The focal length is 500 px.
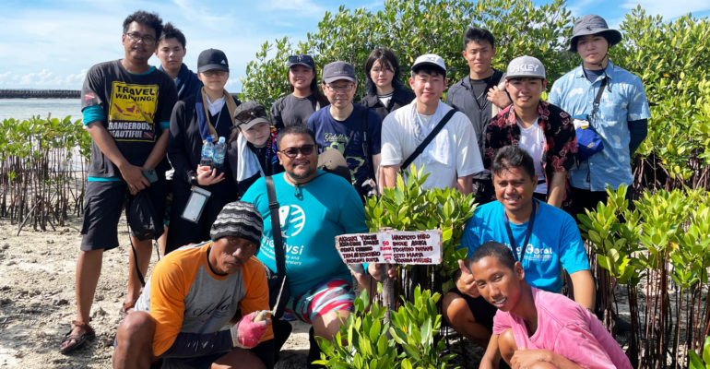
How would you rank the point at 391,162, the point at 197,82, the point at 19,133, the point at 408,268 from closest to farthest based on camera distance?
the point at 408,268, the point at 391,162, the point at 197,82, the point at 19,133

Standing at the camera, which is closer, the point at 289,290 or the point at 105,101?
the point at 289,290

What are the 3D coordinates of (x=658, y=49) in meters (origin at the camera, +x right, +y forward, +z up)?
(4.77, 7.86, 2.12)

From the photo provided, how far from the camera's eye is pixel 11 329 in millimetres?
4195

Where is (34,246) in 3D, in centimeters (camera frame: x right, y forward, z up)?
(-413, 645, -80)

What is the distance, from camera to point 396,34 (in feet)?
24.0

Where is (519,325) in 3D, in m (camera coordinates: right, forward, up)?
(0.82, 2.50, -0.70)

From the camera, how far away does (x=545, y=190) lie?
379cm

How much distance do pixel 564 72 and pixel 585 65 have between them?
12.3 ft

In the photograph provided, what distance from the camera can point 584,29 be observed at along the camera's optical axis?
4.32 metres

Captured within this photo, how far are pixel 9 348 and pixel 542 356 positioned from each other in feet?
12.9

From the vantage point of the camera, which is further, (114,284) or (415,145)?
(114,284)

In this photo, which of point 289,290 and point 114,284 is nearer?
point 289,290

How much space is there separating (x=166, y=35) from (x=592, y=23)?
404 cm

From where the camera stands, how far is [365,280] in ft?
10.2

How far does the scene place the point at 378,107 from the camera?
502 centimetres

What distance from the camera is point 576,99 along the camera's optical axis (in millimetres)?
4348

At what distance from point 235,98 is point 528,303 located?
3180 mm

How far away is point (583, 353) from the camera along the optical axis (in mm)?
2203

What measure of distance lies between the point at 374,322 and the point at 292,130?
155cm

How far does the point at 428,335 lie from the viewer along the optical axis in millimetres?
2340

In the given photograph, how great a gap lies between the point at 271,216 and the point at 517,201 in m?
1.58

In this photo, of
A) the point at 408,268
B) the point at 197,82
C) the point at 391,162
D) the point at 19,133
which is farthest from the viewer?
the point at 19,133
